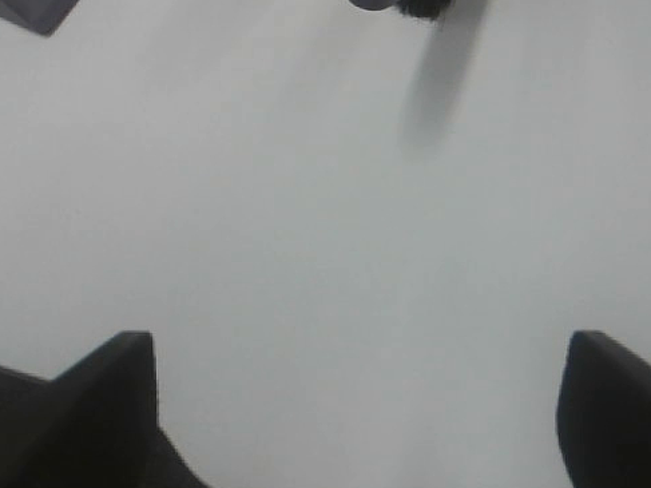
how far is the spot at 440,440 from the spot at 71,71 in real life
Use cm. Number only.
32.2
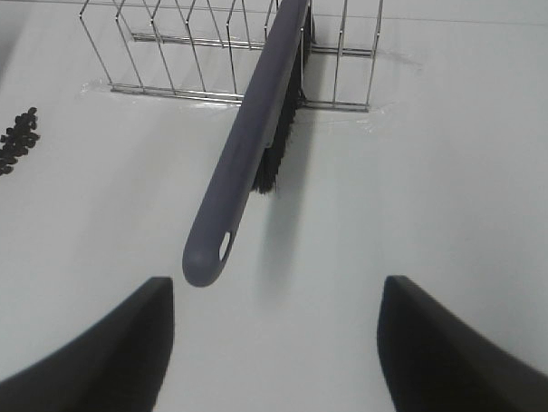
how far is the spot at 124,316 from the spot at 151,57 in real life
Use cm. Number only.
51.2
